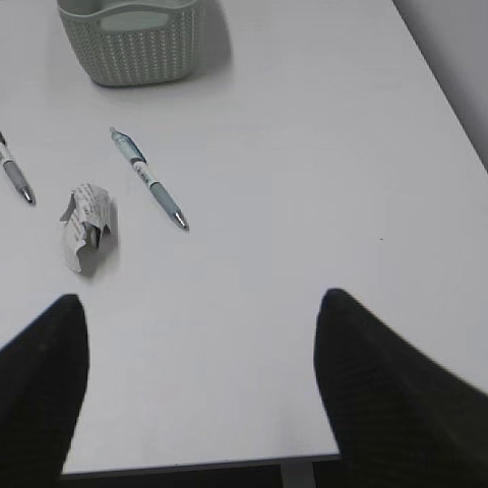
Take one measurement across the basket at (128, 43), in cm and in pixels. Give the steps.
Real span ≈ 12.9 cm
Edge pixels: (70, 43), (200, 43)
Span in pixels = 200 − 70 = 130 px
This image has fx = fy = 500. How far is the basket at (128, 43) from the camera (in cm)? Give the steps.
Depth = focal length × real span ÷ span in pixels = 500 × 12.9 ÷ 130 = 49.6 cm
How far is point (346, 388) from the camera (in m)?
0.101
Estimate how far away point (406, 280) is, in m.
0.384
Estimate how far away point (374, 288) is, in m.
0.381
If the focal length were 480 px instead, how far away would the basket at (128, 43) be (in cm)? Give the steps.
Depth = focal length × real span ÷ span in pixels = 480 × 12.9 ÷ 130 = 47.6 cm
